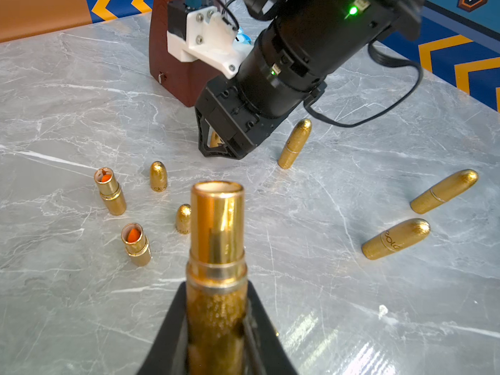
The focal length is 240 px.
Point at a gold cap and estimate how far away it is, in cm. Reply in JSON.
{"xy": [410, 231], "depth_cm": 20.9}
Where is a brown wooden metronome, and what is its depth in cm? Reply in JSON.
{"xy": [182, 78], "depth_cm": 33.0}
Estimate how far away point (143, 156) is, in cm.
29.6
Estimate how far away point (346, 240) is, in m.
0.265
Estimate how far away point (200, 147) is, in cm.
29.4
